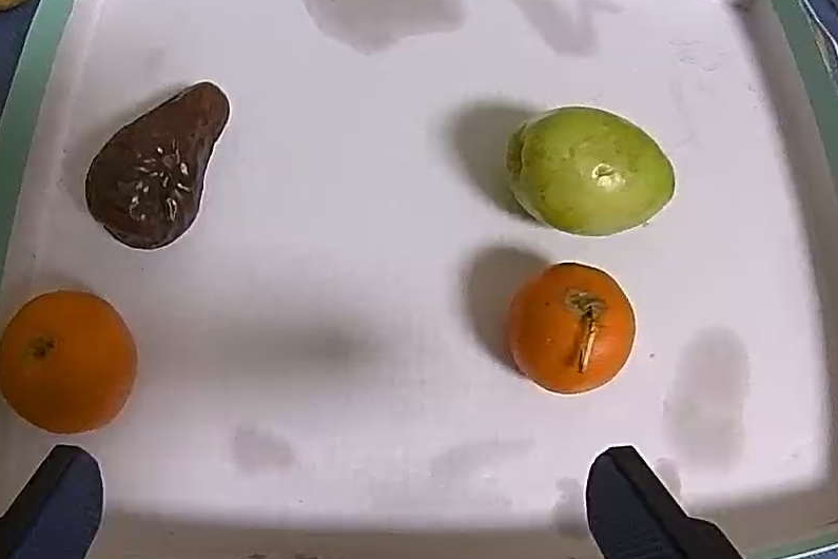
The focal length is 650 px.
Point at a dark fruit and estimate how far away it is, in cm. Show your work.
Pixel: (145, 176)
Edges: (106, 143), (204, 175)
Span in the image = √((204 - 106)² + (175 - 143)²) = 103 px
Actual span ≈ 2.9 cm
Depth = focal length · actual span / span in the image = 650 · 2.9 / 103 = 18.3 cm
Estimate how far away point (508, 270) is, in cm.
19.2
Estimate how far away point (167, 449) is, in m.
0.173
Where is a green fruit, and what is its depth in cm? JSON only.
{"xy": [585, 172], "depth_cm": 16.7}
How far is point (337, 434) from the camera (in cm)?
17.6
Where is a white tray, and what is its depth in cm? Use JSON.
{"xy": [328, 428], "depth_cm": 17.6}
